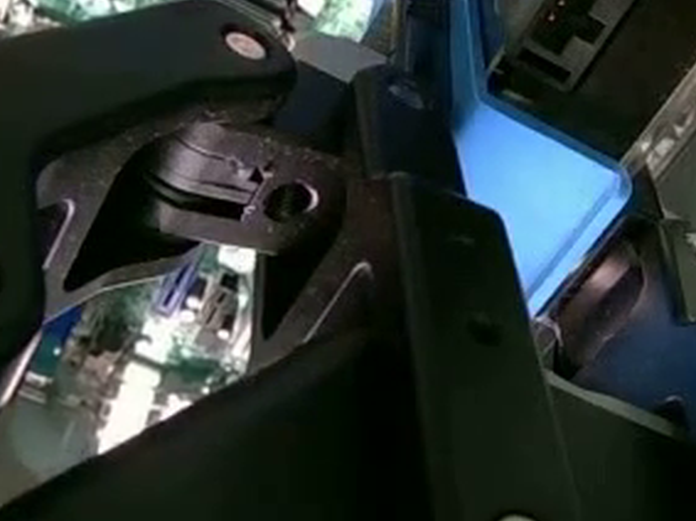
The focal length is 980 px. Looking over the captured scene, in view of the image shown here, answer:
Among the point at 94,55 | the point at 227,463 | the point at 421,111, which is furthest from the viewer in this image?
the point at 421,111

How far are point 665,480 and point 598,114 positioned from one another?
0.225 ft

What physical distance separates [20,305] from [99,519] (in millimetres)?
16

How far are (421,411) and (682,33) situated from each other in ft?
0.284

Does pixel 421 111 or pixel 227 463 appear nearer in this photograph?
pixel 227 463

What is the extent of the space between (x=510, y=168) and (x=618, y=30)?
26 millimetres

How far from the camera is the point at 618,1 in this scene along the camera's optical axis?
13.4cm

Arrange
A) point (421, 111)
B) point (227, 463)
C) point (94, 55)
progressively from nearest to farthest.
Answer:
1. point (227, 463)
2. point (94, 55)
3. point (421, 111)

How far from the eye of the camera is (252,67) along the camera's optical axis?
0.108 metres

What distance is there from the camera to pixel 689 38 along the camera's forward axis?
0.135m

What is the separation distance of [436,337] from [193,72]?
0.040 metres

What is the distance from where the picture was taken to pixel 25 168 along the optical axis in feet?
0.263

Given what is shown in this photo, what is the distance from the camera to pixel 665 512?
8.5cm

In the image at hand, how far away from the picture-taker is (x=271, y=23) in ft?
1.182

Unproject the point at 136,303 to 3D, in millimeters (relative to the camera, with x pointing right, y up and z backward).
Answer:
(-95, -18, -455)

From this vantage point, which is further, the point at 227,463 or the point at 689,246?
the point at 689,246

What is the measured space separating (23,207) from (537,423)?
4.3 centimetres

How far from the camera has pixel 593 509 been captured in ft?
0.268

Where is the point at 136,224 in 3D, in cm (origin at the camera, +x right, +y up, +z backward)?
(-2.3, 0.4, -10.8)

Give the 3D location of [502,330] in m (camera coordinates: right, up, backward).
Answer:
(0.013, -0.006, -0.084)

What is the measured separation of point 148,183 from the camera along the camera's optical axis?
0.106 meters

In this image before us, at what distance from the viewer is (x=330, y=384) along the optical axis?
0.082 meters
